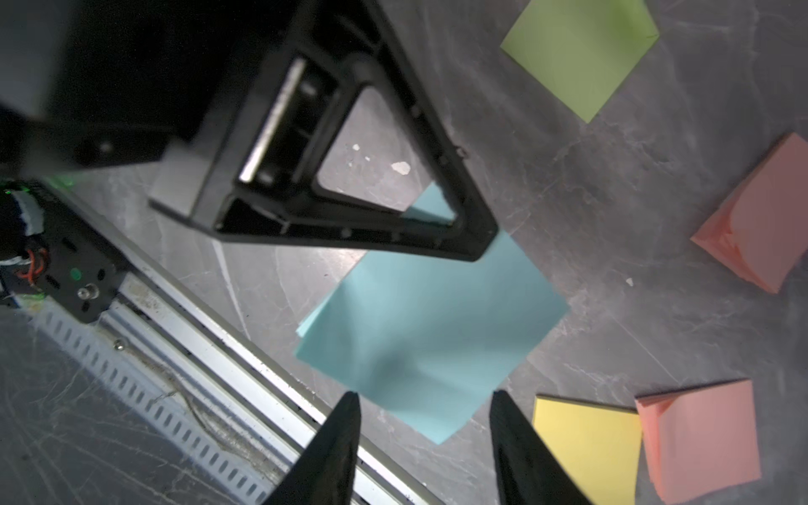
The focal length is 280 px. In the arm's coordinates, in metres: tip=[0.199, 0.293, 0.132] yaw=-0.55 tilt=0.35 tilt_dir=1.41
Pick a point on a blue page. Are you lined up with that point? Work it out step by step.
Blue page: at (424, 328)
Spot straight below the gripper: (423, 383)
Gap right in the picture: about 0.001 m
Gap up in the picture: about 0.022 m
Picture right, in the arm's axes = (cos(yaw), sin(yaw)) = (cos(-0.55), sin(-0.55)) = (0.853, -0.523)
Picture up, in the arm's axes = (-sin(yaw), cos(yaw)) = (0.523, 0.853)
Move = gap right * picture right + gap up * picture up = 0.001 * (0.853, -0.523) + 0.022 * (0.523, 0.853) = (0.012, 0.018) m
Goal = tip + move = (0.199, 0.293) + (0.012, 0.018) = (0.211, 0.311) m
Distance to move = sqrt(0.012^2 + 0.018^2) = 0.022 m
Lined up (within 0.02 m)? 0.022 >= 0.02, so no
